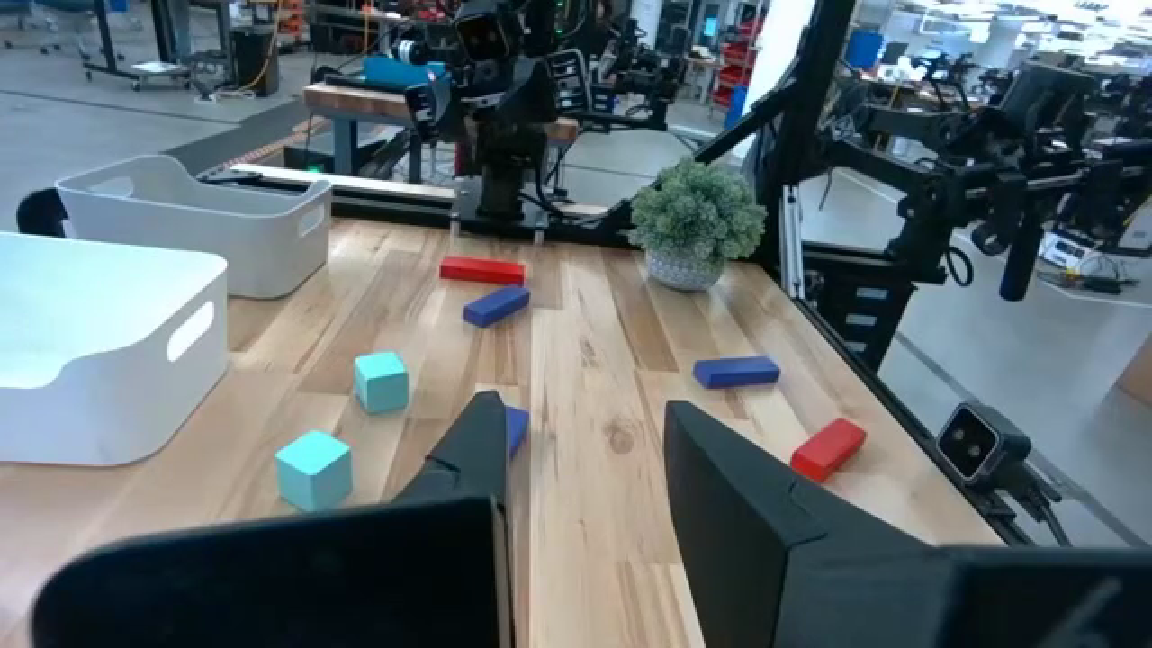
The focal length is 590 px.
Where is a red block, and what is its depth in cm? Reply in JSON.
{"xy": [470, 269], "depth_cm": 62.6}
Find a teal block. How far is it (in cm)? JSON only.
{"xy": [314, 459], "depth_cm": 32.2}
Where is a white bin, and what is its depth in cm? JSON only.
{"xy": [137, 204], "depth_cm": 48.0}
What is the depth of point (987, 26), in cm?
352.4
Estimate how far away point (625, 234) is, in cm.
78.4
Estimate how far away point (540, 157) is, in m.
0.74
